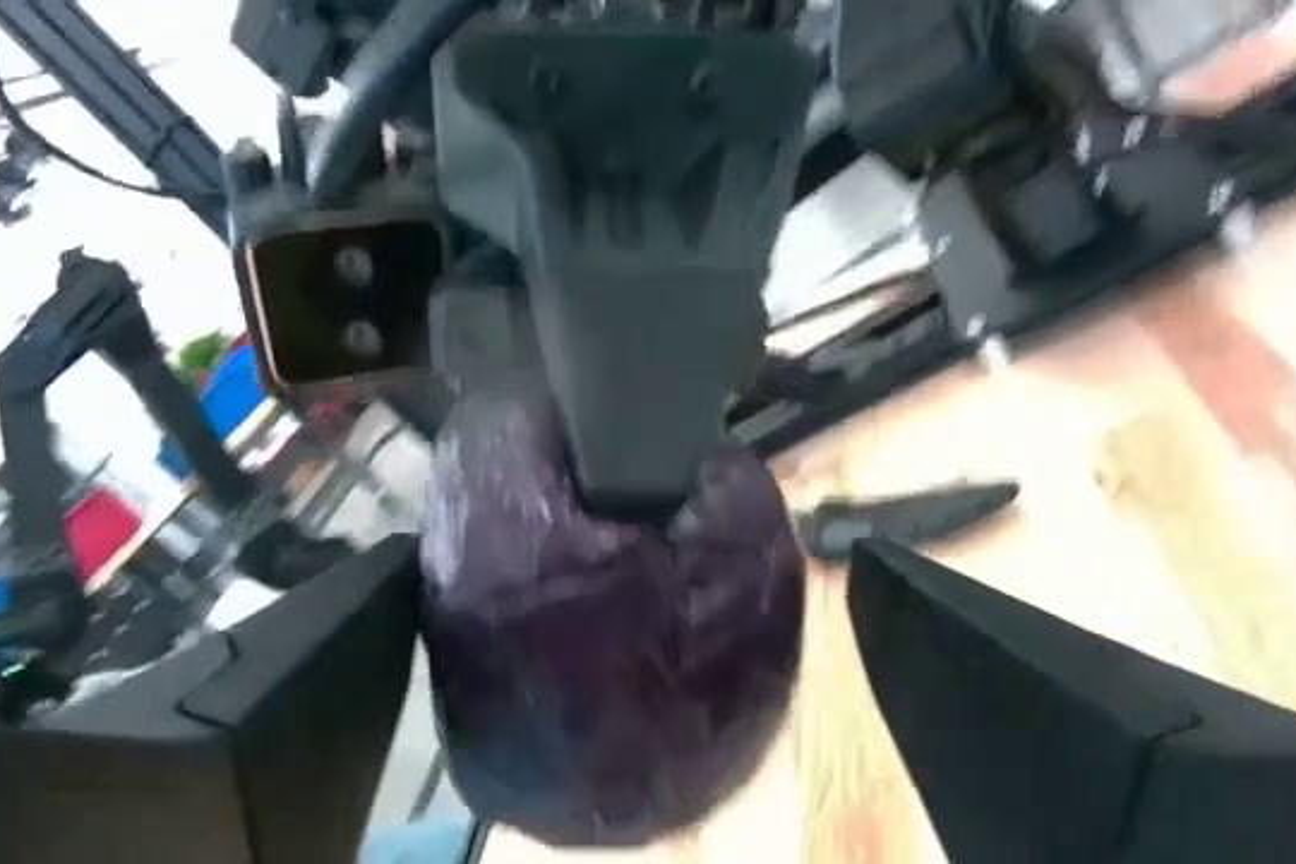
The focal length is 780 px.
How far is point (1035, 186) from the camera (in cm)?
36.5
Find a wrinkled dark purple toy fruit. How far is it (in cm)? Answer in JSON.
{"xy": [615, 632], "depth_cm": 8.8}
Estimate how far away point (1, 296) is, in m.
3.674
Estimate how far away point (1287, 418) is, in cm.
26.5
